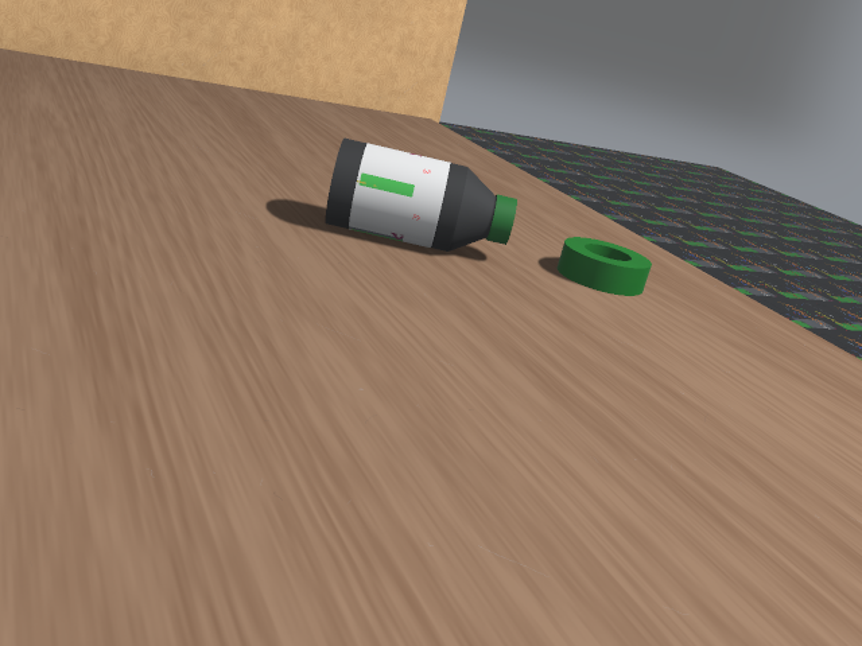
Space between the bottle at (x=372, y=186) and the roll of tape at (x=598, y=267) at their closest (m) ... 0.040
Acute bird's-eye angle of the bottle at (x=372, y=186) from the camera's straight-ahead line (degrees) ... 87
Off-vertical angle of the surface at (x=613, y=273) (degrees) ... 0
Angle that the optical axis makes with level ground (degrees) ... 20
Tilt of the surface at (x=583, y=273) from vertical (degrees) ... 0
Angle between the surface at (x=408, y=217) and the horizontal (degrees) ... 78
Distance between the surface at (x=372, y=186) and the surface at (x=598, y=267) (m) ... 0.152
